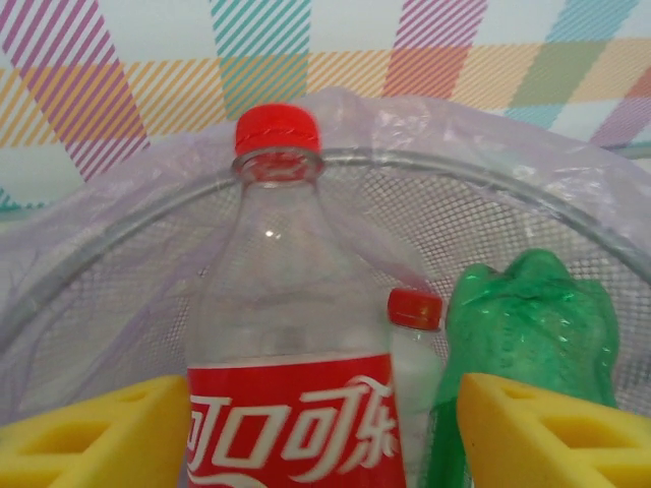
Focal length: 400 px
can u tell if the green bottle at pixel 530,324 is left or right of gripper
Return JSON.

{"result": "right"}

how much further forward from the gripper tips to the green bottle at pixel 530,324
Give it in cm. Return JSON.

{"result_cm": 4.4}

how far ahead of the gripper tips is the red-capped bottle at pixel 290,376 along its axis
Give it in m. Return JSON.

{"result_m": 0.008}

